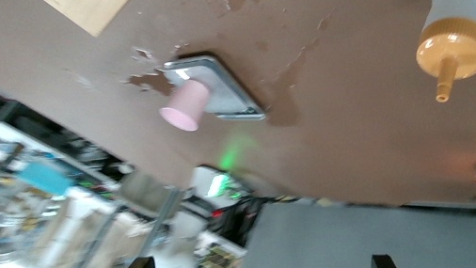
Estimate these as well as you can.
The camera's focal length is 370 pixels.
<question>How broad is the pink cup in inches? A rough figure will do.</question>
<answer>3 in</answer>
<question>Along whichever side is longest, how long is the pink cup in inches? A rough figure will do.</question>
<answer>4 in</answer>
